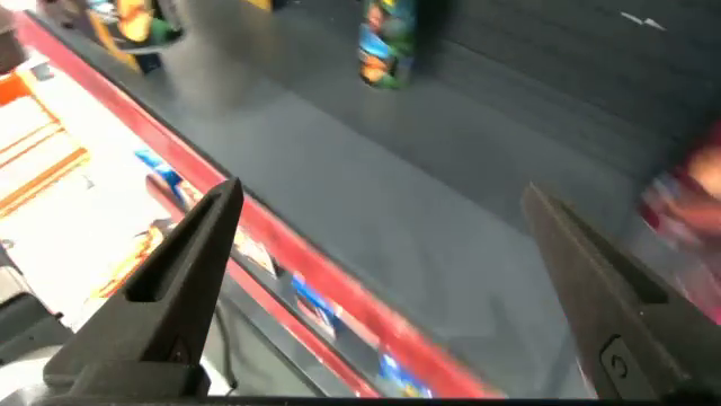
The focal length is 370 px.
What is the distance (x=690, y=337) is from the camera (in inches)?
2.73

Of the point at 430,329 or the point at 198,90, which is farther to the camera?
the point at 198,90

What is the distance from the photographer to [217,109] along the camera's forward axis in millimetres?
449

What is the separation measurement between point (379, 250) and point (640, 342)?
0.287 meters

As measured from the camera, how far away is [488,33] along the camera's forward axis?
0.420m

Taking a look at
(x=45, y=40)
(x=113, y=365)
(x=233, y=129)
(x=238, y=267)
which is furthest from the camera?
(x=238, y=267)

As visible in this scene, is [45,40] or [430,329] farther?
[45,40]

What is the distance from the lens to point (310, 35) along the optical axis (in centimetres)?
54.4

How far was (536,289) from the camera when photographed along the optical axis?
0.342 meters

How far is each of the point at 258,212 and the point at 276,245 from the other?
39mm

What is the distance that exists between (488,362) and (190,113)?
416 mm

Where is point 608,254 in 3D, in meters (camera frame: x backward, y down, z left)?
(-0.091, 0.013, -0.062)

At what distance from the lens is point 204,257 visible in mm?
92

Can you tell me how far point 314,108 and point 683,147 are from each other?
0.396 meters

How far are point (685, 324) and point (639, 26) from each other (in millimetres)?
372

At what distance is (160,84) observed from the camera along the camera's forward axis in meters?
0.471

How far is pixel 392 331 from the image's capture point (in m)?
0.334

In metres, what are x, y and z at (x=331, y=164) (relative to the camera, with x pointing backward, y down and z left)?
(-0.410, -0.043, 0.029)

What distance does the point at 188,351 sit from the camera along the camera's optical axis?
8.3 centimetres

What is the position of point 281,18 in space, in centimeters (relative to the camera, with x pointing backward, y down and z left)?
(-56.6, -28.4, 11.9)

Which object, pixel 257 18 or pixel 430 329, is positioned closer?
pixel 430 329

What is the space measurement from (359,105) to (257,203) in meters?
0.181

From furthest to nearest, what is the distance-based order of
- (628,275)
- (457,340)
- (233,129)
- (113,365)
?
(233,129) > (457,340) > (628,275) > (113,365)
